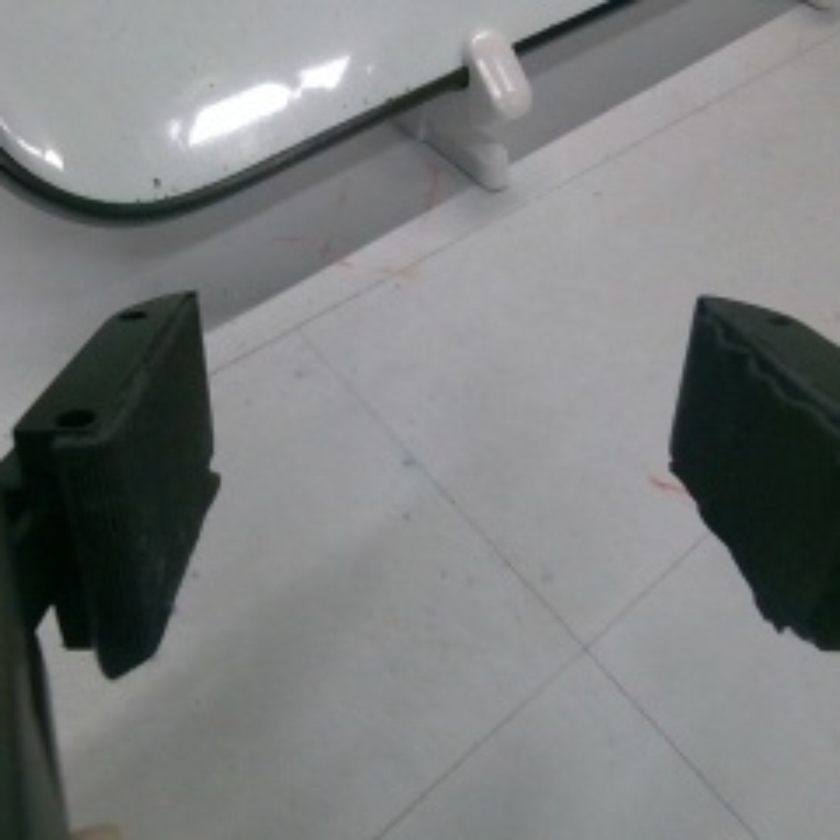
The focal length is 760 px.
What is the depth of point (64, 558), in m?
0.080
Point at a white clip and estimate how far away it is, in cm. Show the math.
Location: (453, 124)
Opposite edges: (449, 157), (517, 63)
Apparent span = √((517 − 449)² + (157 − 63)²) = 116 px
Real span ≈ 3.1 cm
Distance from the camera = focal length × real span ÷ apparent span = 760 × 3.1 ÷ 116 = 20.3 cm
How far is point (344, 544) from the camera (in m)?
0.148
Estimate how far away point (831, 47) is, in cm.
26.3
